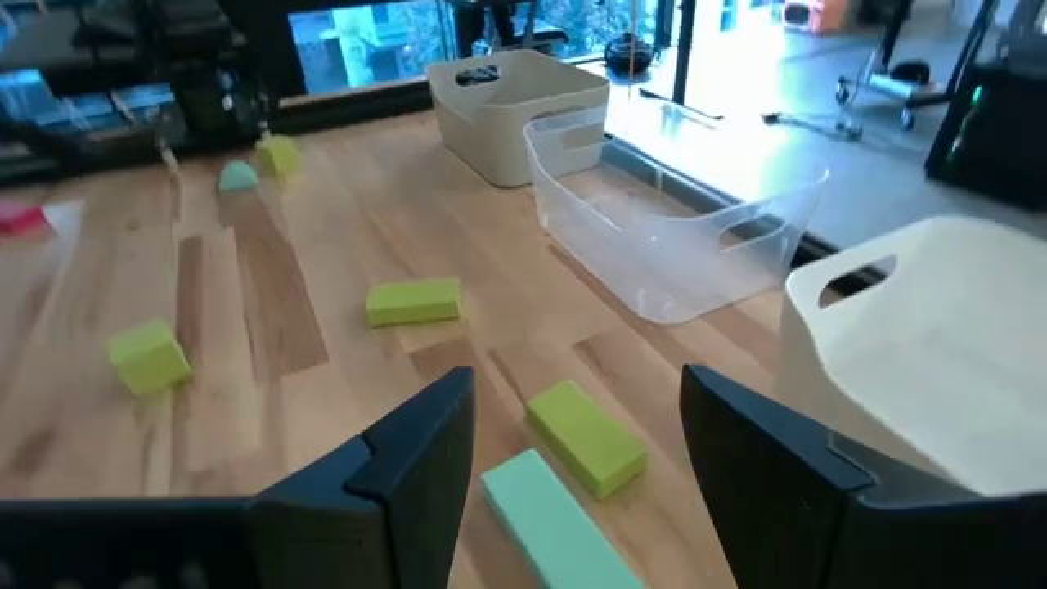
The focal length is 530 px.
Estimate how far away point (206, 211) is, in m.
0.506
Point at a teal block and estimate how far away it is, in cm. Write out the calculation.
Position in the image: (576, 562)
Edges: (527, 557), (585, 512)
Size in pixels = √((585 − 527)² + (557 − 512)²) = 73 px
Real size ≈ 3.0 cm
Distance = focal length × real size / size in pixels = 530 × 3.0 / 73 = 21.8 cm
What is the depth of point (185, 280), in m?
0.410
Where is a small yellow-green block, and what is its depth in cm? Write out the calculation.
Position in the image: (419, 301)
Edges: (366, 306), (460, 297)
Size in pixels = √((460 − 366)² + (306 − 297)²) = 94 px
Real size ≈ 6.3 cm
Distance = focal length × real size / size in pixels = 530 × 6.3 / 94 = 35.5 cm
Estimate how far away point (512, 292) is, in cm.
38.3
